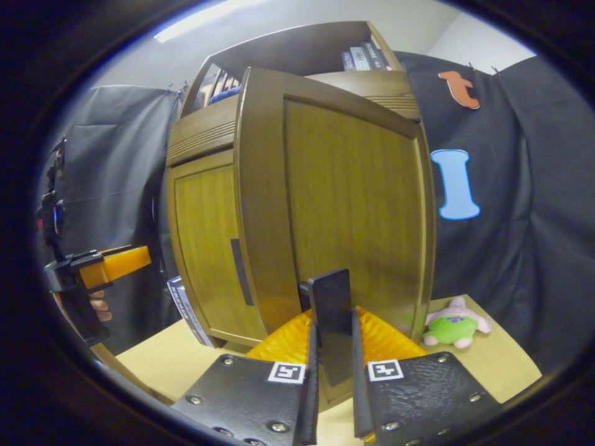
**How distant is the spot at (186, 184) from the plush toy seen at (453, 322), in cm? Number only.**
76.9

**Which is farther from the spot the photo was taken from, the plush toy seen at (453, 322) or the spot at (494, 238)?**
spot at (494, 238)

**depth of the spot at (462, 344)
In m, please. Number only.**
0.278

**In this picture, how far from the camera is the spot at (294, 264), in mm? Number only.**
157

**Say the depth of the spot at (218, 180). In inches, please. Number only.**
14.4

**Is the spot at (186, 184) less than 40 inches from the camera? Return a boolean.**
true

